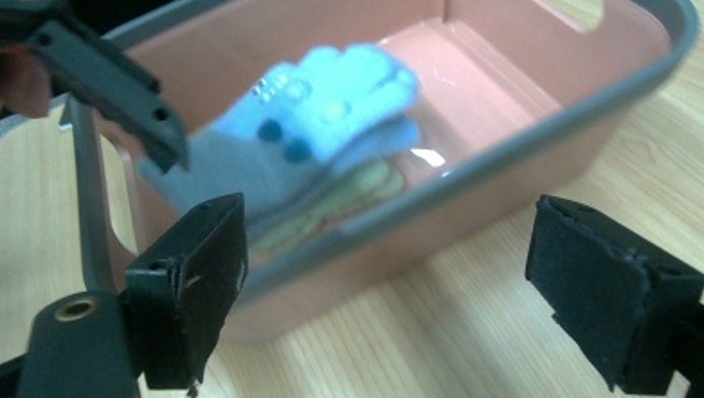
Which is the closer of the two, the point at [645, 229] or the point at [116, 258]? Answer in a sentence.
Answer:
The point at [116, 258] is the nearer one.
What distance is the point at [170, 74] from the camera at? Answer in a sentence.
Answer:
It's roughly 25.9 cm from the lens.
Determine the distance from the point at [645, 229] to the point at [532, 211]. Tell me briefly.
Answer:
About 5.6 cm, straight-line.
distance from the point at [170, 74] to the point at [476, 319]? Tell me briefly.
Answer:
Best guess: 24.2 cm.
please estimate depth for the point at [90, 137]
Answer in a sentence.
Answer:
That's 19.7 cm.
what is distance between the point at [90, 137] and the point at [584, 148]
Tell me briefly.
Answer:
Roughly 24.8 cm in a straight line.
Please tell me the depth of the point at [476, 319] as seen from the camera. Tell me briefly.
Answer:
Roughly 19.7 cm.
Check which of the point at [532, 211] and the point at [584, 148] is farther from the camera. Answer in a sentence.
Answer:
I'd go with the point at [532, 211].
